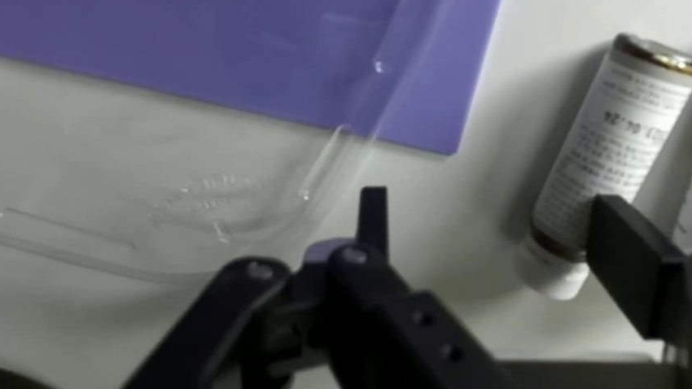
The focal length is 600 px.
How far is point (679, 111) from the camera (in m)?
0.162
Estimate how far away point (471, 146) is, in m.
0.185
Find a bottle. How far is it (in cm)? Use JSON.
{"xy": [643, 84], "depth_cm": 15.6}
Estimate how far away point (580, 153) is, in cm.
16.7
